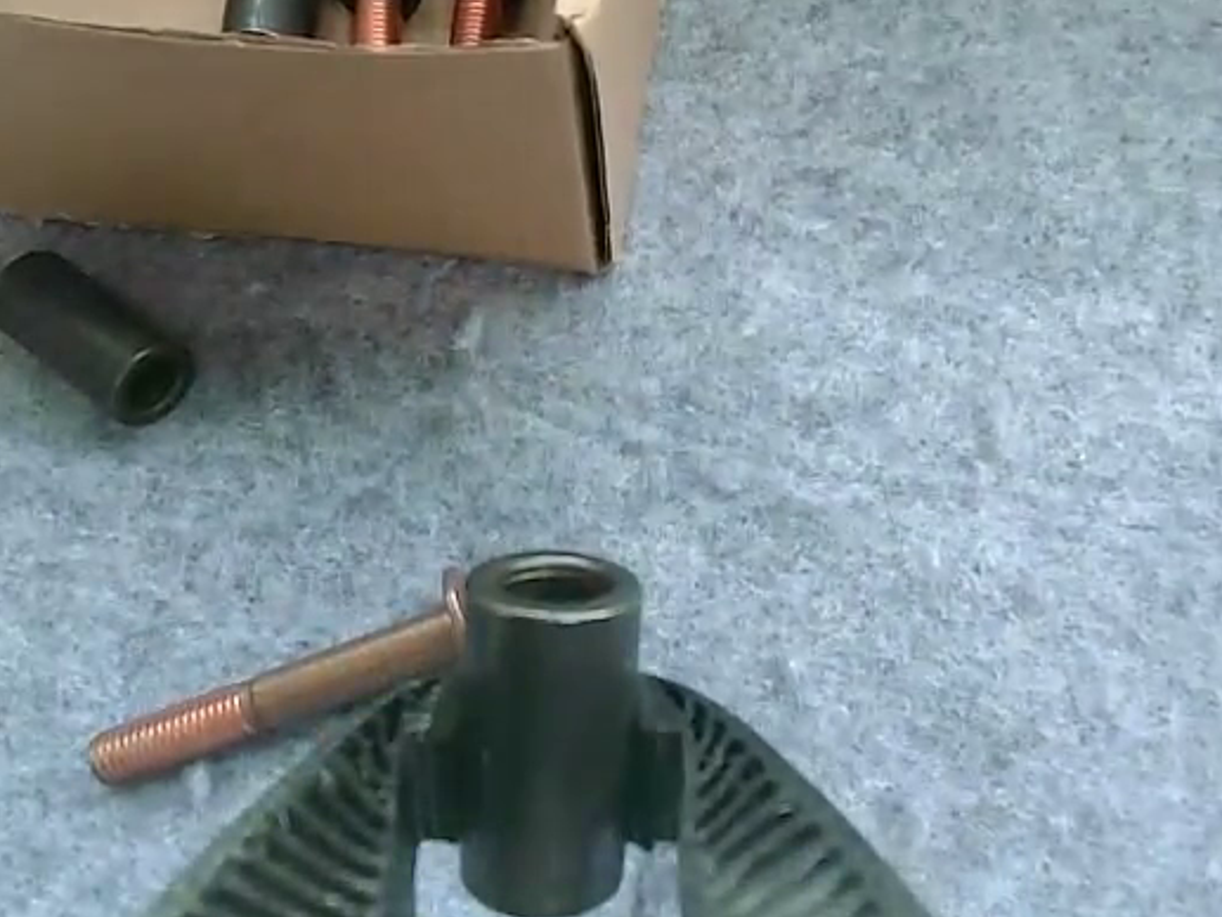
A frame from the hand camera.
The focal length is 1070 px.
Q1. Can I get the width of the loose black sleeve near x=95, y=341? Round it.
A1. ~2 centimeters.

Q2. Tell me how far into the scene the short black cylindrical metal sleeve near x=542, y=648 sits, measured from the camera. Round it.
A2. ~11 centimeters.

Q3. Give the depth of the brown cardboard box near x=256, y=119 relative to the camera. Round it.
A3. ~17 centimeters.

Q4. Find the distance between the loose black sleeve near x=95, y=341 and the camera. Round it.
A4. ~19 centimeters.

